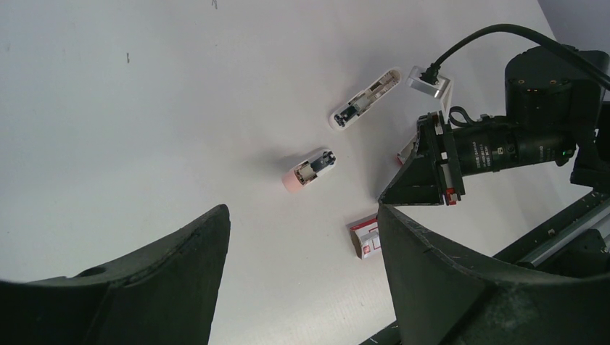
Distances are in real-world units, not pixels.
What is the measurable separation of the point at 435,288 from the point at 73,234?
13.66 inches

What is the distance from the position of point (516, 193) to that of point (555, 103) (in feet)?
0.961

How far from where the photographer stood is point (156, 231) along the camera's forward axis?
13.00 inches

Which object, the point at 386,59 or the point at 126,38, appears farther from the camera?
the point at 386,59

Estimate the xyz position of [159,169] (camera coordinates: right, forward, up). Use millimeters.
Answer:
(-160, 344, 4)

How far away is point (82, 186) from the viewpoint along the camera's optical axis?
31.7 cm

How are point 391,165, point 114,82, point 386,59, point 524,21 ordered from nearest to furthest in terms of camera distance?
point 114,82
point 391,165
point 386,59
point 524,21

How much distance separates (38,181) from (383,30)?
47.9 cm

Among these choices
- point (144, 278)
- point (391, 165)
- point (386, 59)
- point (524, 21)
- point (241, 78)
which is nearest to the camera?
point (144, 278)

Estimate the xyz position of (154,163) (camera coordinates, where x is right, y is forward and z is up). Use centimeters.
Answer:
(-16.5, 34.3, 1.0)

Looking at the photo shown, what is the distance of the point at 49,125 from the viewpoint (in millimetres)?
319

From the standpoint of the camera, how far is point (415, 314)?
0.097 metres

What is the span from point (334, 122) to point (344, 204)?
10.9cm

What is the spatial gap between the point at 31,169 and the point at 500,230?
1.980 ft

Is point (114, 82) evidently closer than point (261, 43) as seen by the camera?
Yes

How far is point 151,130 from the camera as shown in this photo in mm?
349

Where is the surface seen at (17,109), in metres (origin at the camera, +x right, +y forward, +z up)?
(-0.288, 0.313, 0.063)

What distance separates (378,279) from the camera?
398mm

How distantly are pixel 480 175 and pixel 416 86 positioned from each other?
23.3 cm

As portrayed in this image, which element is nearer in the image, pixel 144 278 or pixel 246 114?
pixel 144 278

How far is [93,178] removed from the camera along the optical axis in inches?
12.68

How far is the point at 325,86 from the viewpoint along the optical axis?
1.409ft

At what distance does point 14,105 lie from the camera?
1.029ft
